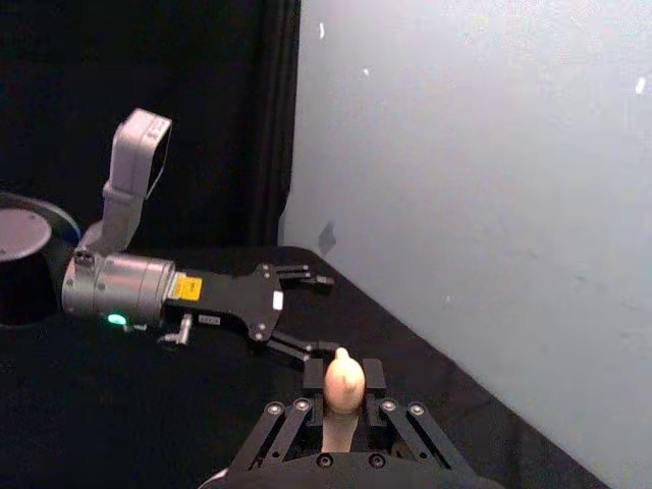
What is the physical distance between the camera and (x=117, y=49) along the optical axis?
0.77 metres

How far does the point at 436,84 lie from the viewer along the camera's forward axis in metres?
0.55

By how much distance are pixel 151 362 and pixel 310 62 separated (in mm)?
681

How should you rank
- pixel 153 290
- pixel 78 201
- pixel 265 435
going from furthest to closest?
pixel 78 201, pixel 153 290, pixel 265 435

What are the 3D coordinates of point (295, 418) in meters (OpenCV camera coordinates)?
(-0.009, 0.055, 0.128)

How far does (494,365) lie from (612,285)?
0.17 meters

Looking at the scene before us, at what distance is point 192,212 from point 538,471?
81.4 cm

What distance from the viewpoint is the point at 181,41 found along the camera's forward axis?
2.672 feet

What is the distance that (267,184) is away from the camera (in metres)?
0.95

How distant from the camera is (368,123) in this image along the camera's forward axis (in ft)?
2.27

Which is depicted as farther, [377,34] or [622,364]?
[377,34]

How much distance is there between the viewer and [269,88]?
0.89 metres

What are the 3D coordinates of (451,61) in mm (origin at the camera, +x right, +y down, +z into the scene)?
(169, -243, 527)

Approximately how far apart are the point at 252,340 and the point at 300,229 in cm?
62.9

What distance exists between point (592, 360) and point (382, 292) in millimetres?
333

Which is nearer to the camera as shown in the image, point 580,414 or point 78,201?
point 580,414

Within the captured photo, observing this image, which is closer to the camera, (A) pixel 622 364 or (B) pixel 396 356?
(A) pixel 622 364

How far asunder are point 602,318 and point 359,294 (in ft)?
1.25

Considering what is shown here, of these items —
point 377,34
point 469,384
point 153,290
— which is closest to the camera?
point 153,290

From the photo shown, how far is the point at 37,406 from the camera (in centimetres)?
36.8

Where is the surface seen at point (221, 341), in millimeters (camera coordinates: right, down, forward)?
(-130, 124, 510)

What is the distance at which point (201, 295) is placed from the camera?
0.34m

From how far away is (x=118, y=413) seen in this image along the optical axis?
37.6 cm
